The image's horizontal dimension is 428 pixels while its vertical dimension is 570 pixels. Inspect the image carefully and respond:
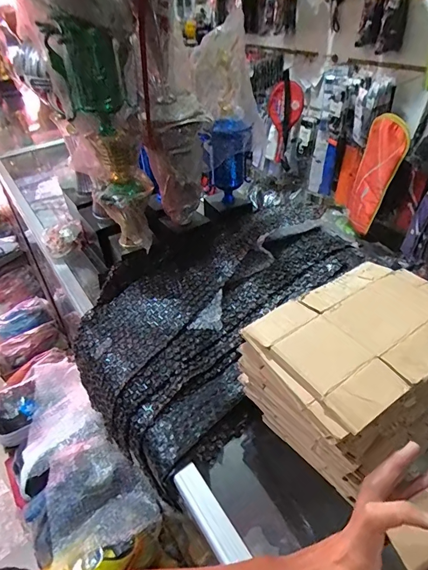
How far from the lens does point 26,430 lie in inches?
45.43

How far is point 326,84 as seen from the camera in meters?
2.114

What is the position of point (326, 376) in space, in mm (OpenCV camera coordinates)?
(110, 89, 378)

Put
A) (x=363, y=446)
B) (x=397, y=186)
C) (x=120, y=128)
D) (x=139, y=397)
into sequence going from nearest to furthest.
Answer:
(x=363, y=446) → (x=139, y=397) → (x=120, y=128) → (x=397, y=186)

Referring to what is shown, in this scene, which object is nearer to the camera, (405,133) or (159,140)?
(159,140)

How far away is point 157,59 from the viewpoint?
1.801 feet

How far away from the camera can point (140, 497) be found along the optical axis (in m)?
0.973

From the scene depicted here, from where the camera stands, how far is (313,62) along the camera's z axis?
2194 millimetres

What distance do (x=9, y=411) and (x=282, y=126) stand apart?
6.657 ft

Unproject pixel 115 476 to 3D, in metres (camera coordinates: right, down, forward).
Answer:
(-0.253, 0.490, 0.990)

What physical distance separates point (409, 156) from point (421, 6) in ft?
2.028

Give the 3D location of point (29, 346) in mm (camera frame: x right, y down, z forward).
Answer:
(-875, 293, 1840)

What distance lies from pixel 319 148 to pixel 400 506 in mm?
2243

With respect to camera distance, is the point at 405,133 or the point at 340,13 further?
the point at 340,13

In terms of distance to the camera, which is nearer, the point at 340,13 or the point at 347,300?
the point at 347,300

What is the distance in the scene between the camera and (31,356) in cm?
178.5

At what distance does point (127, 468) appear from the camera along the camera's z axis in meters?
1.002

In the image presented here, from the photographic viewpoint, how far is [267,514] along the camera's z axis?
574mm

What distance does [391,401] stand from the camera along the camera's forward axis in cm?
35.5

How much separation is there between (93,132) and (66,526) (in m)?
0.922

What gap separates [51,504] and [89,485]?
103 mm

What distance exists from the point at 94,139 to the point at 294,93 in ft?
6.454

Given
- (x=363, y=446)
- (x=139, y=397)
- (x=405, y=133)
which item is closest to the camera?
(x=363, y=446)
